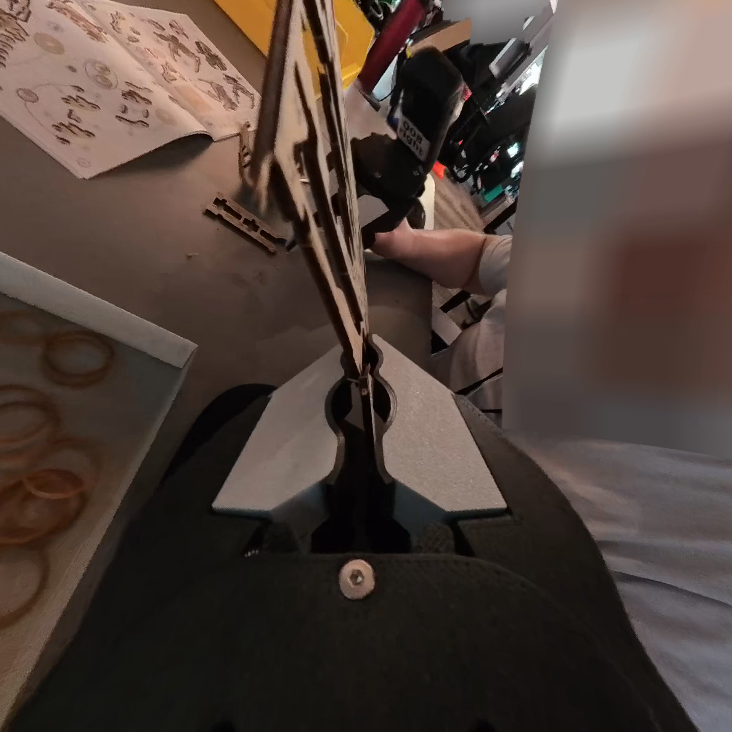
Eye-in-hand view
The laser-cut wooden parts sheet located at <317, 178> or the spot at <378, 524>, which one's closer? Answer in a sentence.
Weighing the spot at <378, 524> against the laser-cut wooden parts sheet located at <317, 178> for camera distance, the nearer is the laser-cut wooden parts sheet located at <317, 178>.
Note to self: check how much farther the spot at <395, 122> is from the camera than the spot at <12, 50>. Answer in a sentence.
Measured from the camera, the spot at <395, 122> sits behind the spot at <12, 50> by 656 mm.
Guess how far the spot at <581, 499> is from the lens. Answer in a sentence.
The spot at <581, 499> has a depth from the camera of 297 mm.
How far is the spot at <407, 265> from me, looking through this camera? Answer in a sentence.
From the viewpoint of this photo, the spot at <407, 265> is 466 mm away.
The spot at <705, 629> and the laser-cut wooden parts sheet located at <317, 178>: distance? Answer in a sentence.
Taking depth into account, the spot at <705, 629> and the laser-cut wooden parts sheet located at <317, 178> are 374 mm apart.
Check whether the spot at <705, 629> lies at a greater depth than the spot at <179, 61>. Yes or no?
no
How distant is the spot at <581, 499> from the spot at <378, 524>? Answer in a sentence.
The real-world distance between the spot at <378, 524> and the spot at <581, 499> is approximately 212 mm.
